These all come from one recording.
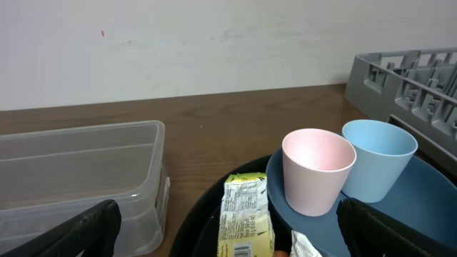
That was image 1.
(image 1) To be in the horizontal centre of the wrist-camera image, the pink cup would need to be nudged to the left.
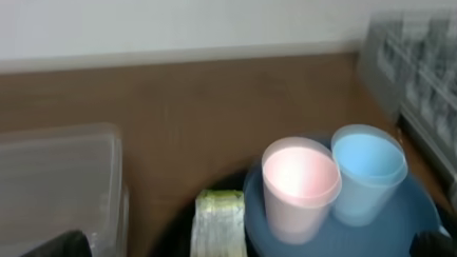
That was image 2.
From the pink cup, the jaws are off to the left as seen in the photo.
